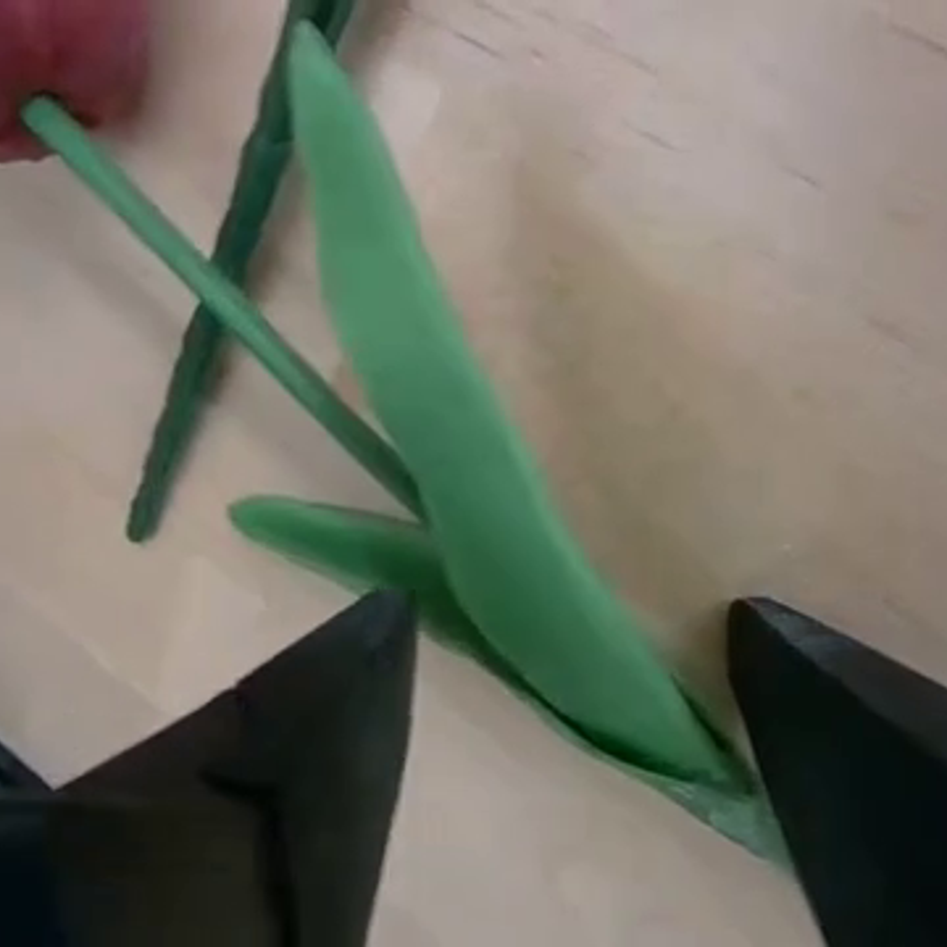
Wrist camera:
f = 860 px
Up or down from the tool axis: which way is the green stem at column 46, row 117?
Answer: Up.
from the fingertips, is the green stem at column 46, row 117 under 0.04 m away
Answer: No.
